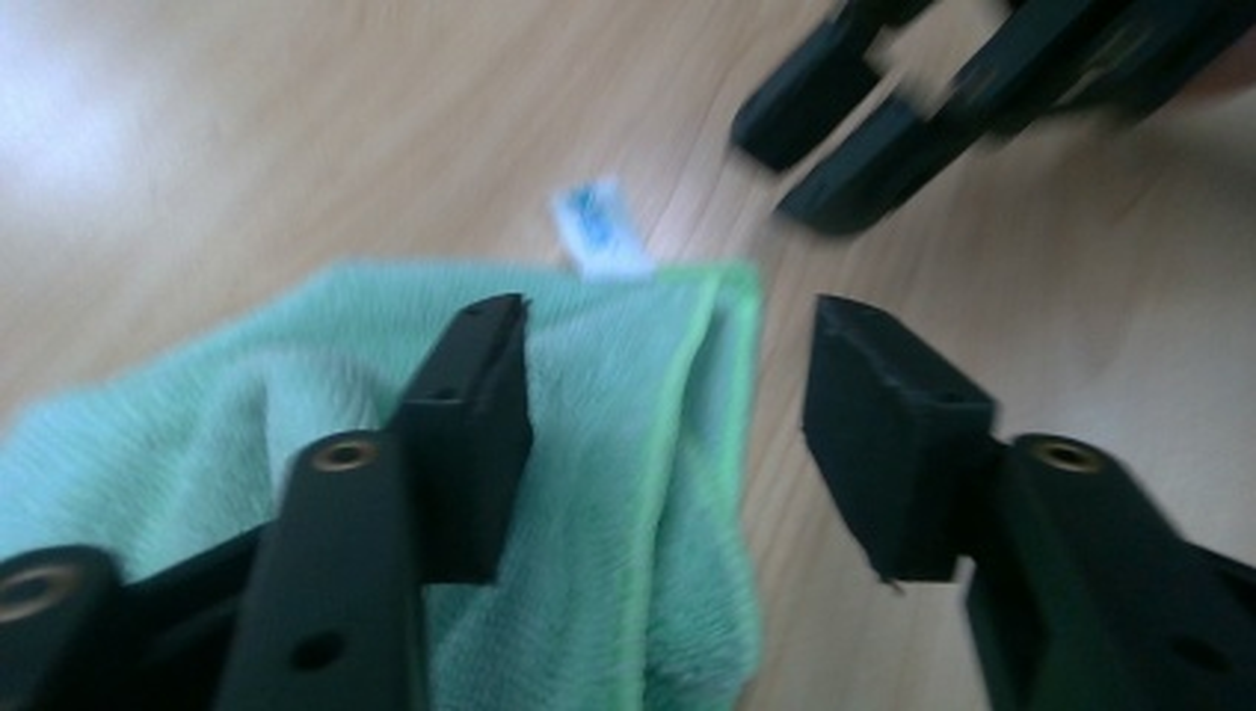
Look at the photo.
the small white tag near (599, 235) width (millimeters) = 22
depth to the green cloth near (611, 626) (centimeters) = 12.8
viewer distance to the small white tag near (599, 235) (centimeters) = 19.7
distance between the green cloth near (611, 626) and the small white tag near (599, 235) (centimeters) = 11.4
